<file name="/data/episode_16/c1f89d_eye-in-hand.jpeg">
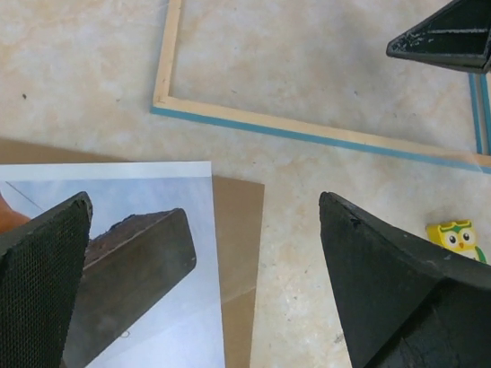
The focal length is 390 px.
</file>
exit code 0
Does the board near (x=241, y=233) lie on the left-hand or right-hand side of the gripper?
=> Right, as far as I can tell.
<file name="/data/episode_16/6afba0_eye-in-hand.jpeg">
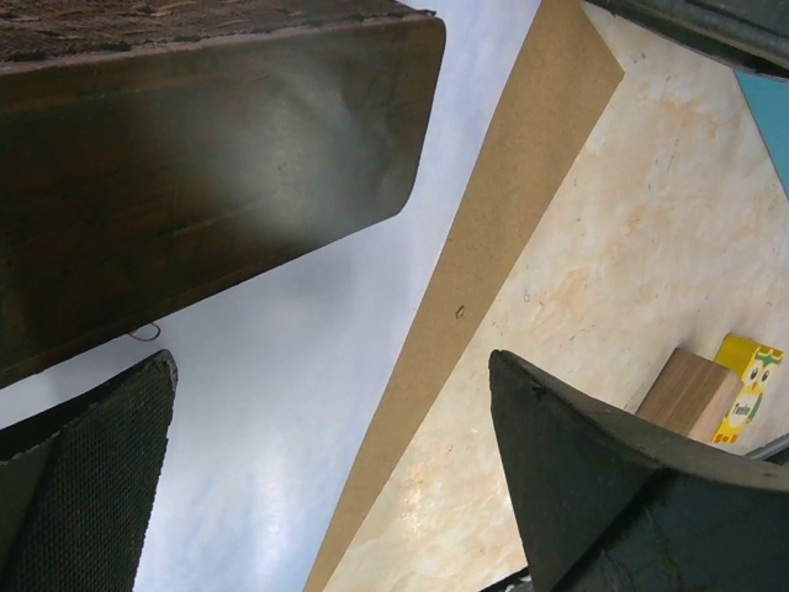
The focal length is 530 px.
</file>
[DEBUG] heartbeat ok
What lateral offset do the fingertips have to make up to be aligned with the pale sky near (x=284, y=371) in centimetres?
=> Best guess: 1.6 cm left.
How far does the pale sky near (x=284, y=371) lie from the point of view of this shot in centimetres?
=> The depth is 17.7 cm.
